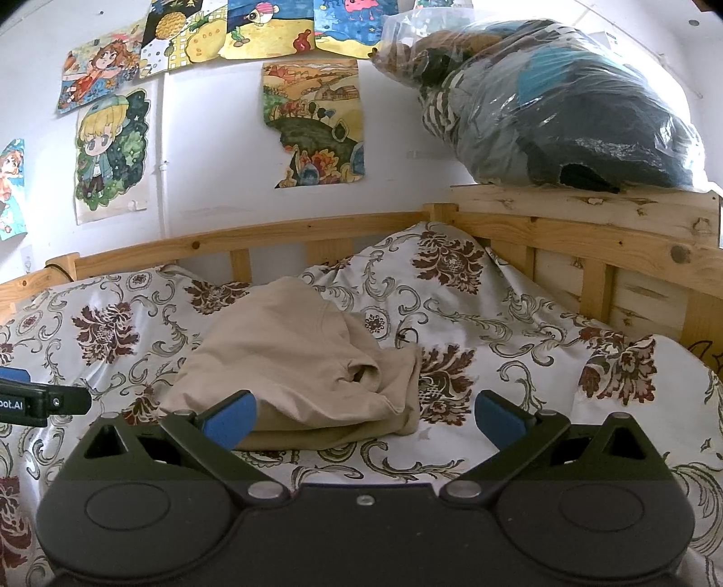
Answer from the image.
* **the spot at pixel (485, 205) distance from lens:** 0.71 metres
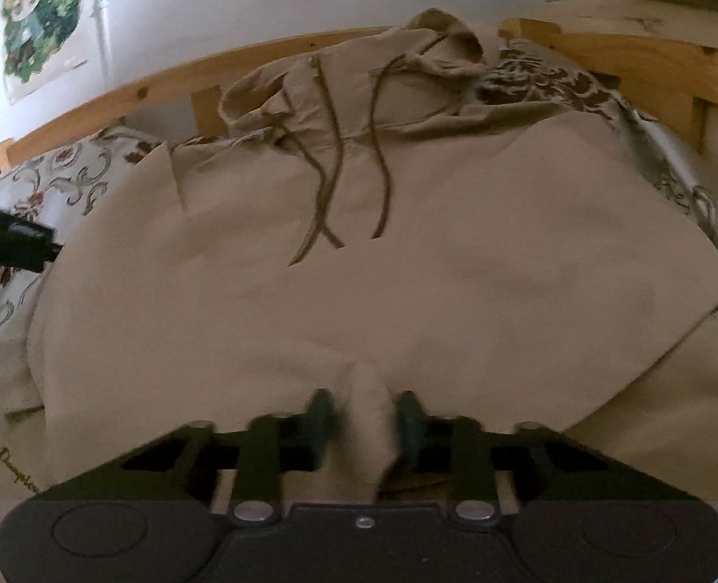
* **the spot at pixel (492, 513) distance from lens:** 0.05 metres
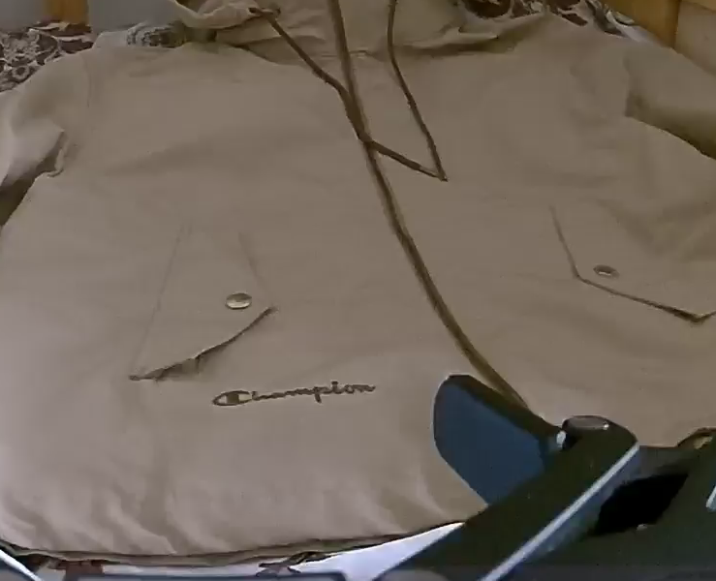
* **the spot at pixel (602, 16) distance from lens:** 0.66 metres
